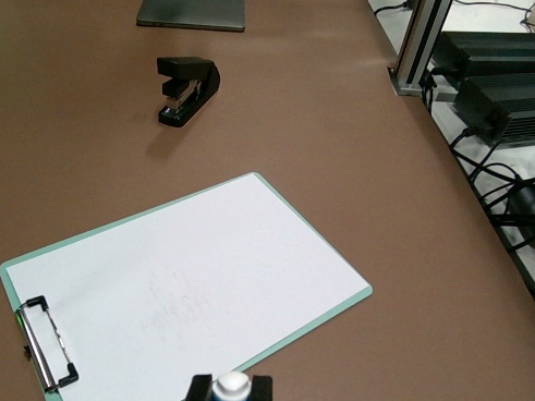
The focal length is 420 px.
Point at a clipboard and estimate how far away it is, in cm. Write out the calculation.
Pixel: (205, 281)
Endpoints: (44, 358), (335, 250)
Span in the image = √((335 − 44)² + (358 − 250)²) = 310 px
True span ≈ 30.0 cm
Depth = focal length × true span ÷ span in the image = 420 × 30.0 ÷ 310 = 40.6 cm
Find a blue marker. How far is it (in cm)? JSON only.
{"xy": [231, 389], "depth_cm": 14.8}
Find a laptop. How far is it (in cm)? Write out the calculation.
Pixel: (187, 8)
Endpoints: (140, 9), (244, 9)
Span in the image = 244 − 140 = 104 px
True span ≈ 21.6 cm
Depth = focal length × true span ÷ span in the image = 420 × 21.6 ÷ 104 = 87.2 cm
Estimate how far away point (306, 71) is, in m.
0.745
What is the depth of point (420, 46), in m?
0.707
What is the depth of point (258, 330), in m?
0.389
